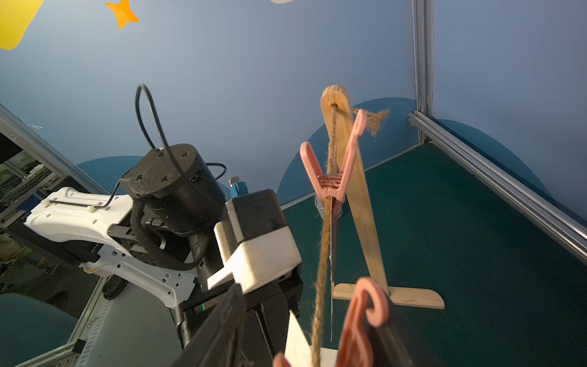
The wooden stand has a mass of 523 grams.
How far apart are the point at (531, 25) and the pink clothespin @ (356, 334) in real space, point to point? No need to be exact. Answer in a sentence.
The distance of the point at (531, 25) from the pink clothespin @ (356, 334) is about 529 millimeters.

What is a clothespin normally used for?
Holding laundry on a line

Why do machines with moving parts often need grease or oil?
Grease or oil reduces friction and wear between the moving parts.

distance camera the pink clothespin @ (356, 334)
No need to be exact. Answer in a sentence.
The pink clothespin @ (356, 334) is at a depth of 79 millimeters.

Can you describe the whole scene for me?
A black and white robot arm is on the left, beside a rough string tied to a wooden stand on a dark green surface. Pink plastic clips are near the string, one of them close to the camera. Pale blue panels with metal framing surround the work area, with some yellow and orange shapes at the top left.

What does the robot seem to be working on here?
It seems to be handling clothespins on a string line held up by a wooden stand.

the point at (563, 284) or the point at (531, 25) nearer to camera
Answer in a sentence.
From the camera's viewpoint, the closer of the point at (563, 284) and the point at (531, 25) is the point at (531, 25).

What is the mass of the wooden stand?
The wooden stand has a mass of 523 grams.

